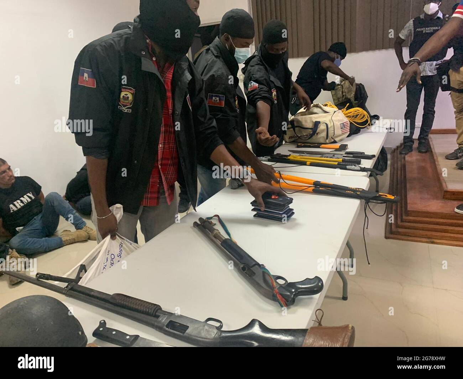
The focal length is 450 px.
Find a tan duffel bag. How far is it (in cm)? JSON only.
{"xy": [317, 126], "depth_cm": 296.1}
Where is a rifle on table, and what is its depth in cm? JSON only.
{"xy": [173, 320], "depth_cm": 131.0}
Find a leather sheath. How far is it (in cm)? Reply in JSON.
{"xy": [330, 337], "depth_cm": 114.6}
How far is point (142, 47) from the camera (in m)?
1.668
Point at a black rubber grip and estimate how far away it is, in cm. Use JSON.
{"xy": [135, 304], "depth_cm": 135.9}
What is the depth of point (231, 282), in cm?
148.8
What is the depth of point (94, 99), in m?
1.612
